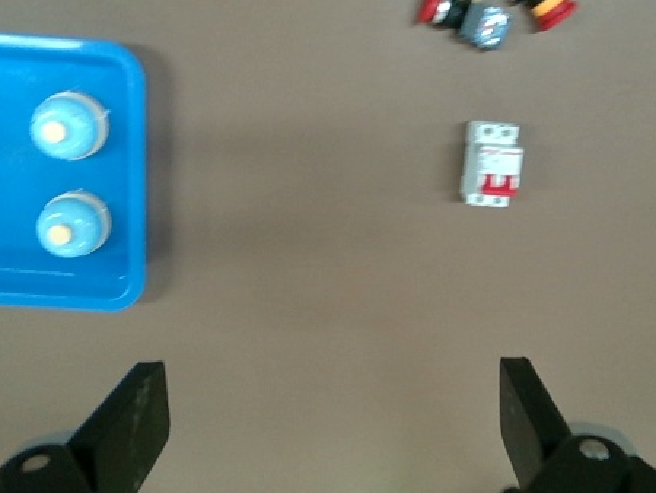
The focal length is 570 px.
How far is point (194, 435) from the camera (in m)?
0.622
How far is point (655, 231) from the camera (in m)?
0.583
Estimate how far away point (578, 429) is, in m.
0.628
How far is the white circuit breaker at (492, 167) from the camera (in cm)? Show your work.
Physical span ≈ 7.9 cm
Opposite edges: (488, 206), (497, 122)
Span in pixels = sqrt((497 - 488)^2 + (206 - 122)^2) = 84 px
Depth = focal length * physical span / span in pixels = 570 * 7.9 / 84 = 53.6 cm
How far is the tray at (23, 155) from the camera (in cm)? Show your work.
Physical span ≈ 26.3 cm
Opposite edges: (23, 35), (23, 305)
Span in pixels = 305 - 35 = 270 px
Depth = focal length * physical span / span in pixels = 570 * 26.3 / 270 = 55.5 cm
